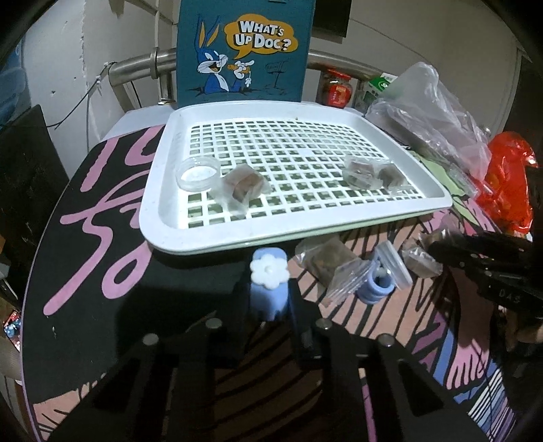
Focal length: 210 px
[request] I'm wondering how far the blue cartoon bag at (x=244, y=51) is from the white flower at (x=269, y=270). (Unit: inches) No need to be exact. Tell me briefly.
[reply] Roughly 16 inches in a straight line.
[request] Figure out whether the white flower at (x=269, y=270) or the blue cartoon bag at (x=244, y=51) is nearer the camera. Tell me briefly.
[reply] It looks like the white flower is nearer.
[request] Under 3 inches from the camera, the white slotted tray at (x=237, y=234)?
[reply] no
